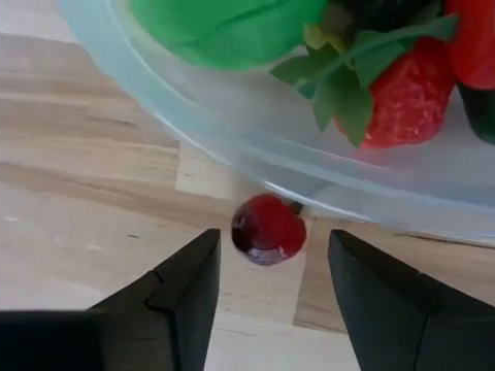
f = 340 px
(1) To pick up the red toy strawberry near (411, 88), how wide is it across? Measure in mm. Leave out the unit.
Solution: 18
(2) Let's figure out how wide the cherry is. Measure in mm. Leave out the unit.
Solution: 23
